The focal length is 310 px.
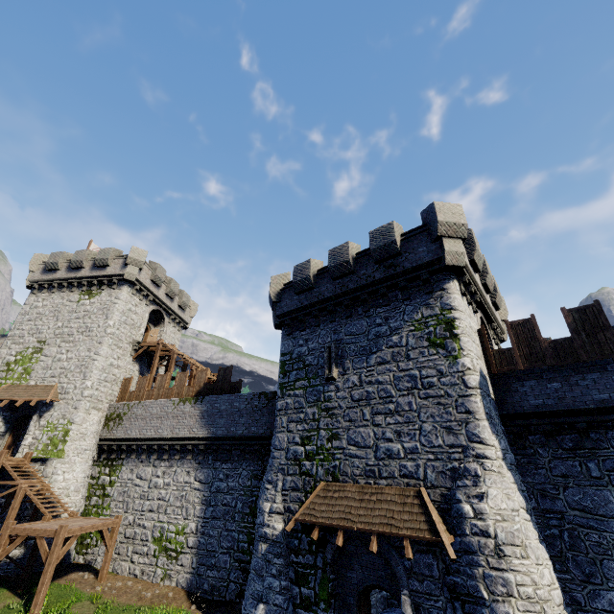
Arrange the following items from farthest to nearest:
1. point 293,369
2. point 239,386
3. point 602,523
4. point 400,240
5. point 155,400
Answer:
point 155,400 > point 239,386 > point 293,369 > point 400,240 > point 602,523

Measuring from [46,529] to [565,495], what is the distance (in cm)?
2227

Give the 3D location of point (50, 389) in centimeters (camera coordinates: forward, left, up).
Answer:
(2261, 1890, -604)

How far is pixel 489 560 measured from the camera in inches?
336

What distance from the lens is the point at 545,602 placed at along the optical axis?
26.1 ft

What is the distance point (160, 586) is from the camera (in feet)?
54.1

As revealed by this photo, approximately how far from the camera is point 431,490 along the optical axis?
10.4 m

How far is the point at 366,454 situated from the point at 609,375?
9.06m

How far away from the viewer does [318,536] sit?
12164 mm

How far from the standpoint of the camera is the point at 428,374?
11953 millimetres

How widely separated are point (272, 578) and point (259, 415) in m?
7.68

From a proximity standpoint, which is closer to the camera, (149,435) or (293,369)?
(293,369)

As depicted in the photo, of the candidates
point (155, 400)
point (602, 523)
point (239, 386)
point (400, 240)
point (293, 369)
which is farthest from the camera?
point (155, 400)

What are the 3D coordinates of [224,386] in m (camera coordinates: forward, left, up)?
(21.28, 5.69, -5.49)

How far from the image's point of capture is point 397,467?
1134cm

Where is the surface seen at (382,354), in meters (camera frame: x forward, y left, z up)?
(13.54, -3.32, -2.09)

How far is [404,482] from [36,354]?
94.0 ft

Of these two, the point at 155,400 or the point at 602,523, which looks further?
the point at 155,400

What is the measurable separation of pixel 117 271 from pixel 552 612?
31674mm

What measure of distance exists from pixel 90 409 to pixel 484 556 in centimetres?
2500

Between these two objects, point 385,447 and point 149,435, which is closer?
point 385,447

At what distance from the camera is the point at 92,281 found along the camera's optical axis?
88.6ft

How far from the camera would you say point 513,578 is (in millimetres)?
8133
